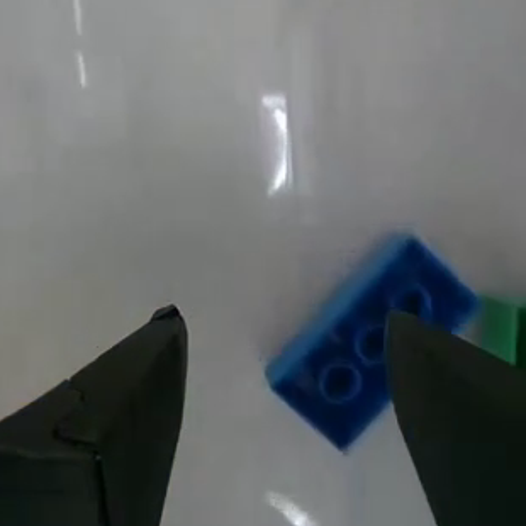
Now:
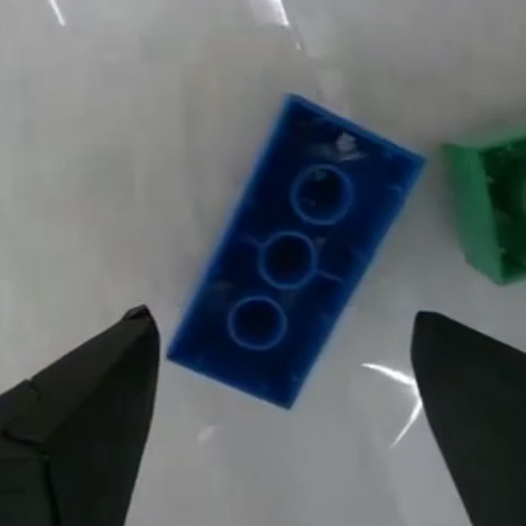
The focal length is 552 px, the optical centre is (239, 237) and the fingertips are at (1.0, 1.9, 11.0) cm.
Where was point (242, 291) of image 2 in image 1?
[336, 358]
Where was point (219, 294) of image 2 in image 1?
[321, 356]
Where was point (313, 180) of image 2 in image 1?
[406, 296]
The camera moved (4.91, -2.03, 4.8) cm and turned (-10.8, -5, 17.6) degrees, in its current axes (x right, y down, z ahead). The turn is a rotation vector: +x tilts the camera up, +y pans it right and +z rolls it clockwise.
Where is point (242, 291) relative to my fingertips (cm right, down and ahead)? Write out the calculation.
In image 1: (336, 358)
Lens distortion: small
With the camera's turn undone = (336, 358) rotated by (10.8, 5, -17.6) degrees = (400, 213)
Parallax in x = 400 − 242 = 158 px
Pixels from centre = 400 − 239 = 161 px
Depth = (focal length × move right − pixels from centre × move ahead) / parallax = (552 × 4.91 − 161 × 4.8) / 158 = (2710.32 − 772.8) / 158 = 1937.52 / 158 = 12.3 cm
Right of the camera = (x − centre x) × depth / focal length = (242 − 239) × 12.3 / 552 = 0.1 cm
Down from the camera = (y − centre y) × depth / focal length = (291 − 237) × 12.3 / 552 = 1.2 cm
From the fingertips = (right, down, depth) − fingertips = (0.1, 1.2, 12.3) − (1.0, 1.9, 11.0) = (-0.9, -0.7, 1.3) cm
Would closing now pinch that exact spot? no
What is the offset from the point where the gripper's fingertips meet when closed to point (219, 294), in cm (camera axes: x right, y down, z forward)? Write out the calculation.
In image 1: (321, 356)
Lens distortion: small
With the camera's turn undone = (321, 356) rotated by (10.8, 5, -17.6) degrees = (385, 215)
Parallax in x = 385 − 219 = 166 px
Pixels from centre = 385 − 239 = 146 px
Depth = (focal length × move right − pixels from centre × move ahead) / parallax = (552 × 4.91 − 146 × 4.8) / 166 = (2710.32 − 700.8) / 166 = 2009.52 / 166 = 12.1 cm
Right of the camera = (x − centre x) × depth / focal length = (219 − 239) × 12.1 / 552 = -0.4 cm
Down from the camera = (y − centre y) × depth / focal length = (294 − 237) × 12.1 / 552 = 1.2 cm
From the fingertips = (right, down, depth) − fingertips = (-0.4, 1.2, 12.1) − (1.0, 1.9, 11.0) = (-1.4, -0.7, 1.1) cm
Would closing now pinch that exact spot? maybe
